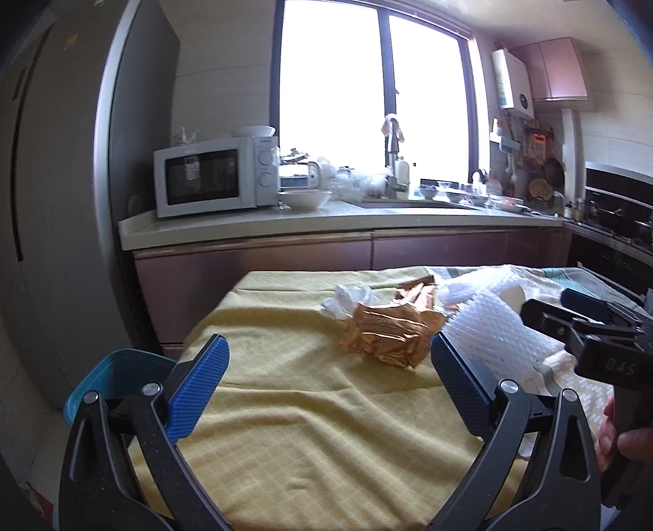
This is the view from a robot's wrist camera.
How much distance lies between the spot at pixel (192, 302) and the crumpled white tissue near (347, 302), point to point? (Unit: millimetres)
Approximately 557 millimetres.
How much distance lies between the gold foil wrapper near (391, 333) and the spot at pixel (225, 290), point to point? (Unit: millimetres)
Approximately 552 millimetres.
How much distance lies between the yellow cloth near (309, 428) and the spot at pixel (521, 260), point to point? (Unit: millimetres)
Approximately 1263 millimetres.
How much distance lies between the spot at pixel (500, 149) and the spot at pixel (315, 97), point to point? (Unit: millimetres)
Approximately 1268 millimetres.
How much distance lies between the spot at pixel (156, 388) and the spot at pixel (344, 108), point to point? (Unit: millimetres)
Approximately 1480 millimetres.
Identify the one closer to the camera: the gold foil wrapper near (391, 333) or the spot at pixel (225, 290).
Closer: the gold foil wrapper near (391, 333)
